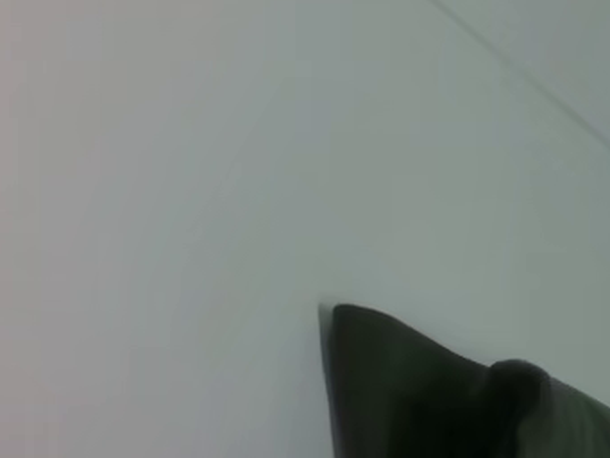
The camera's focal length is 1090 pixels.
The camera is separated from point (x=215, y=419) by 9 inches.
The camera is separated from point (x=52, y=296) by 9 inches.
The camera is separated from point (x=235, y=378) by 10 inches.
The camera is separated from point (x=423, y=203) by 13 inches.
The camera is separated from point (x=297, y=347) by 10 inches.
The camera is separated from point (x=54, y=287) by 9 inches.
